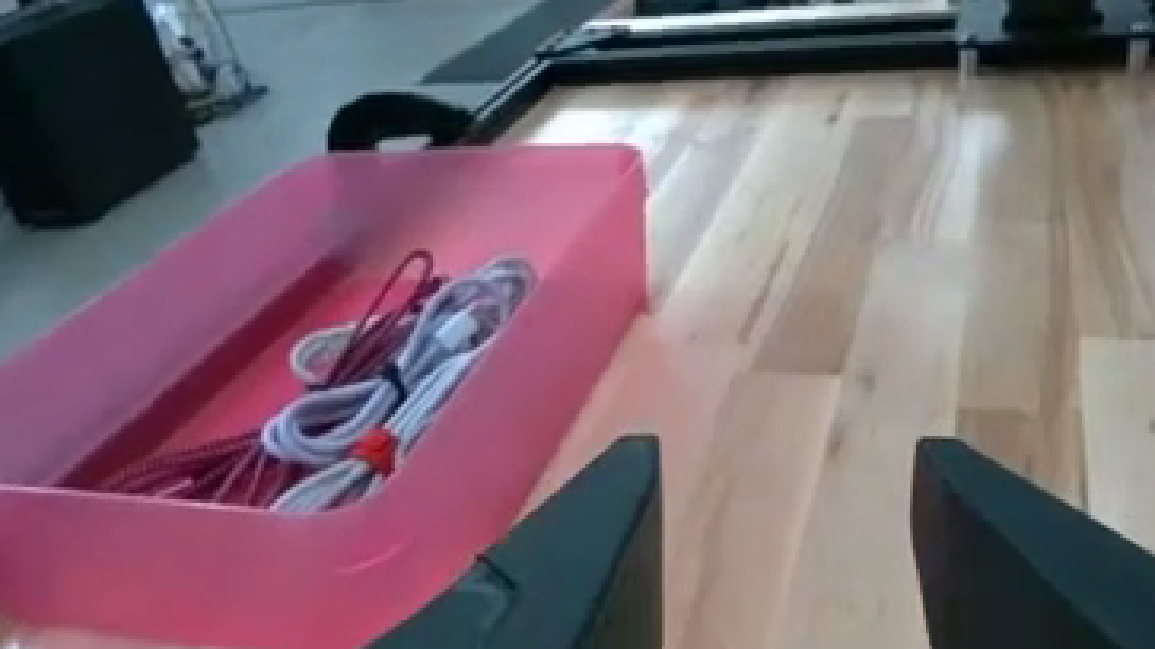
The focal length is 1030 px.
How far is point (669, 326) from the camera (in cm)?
44.8
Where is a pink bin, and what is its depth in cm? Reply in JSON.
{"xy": [157, 370], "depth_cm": 42.3}
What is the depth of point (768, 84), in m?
0.71
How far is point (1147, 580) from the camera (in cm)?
7.4
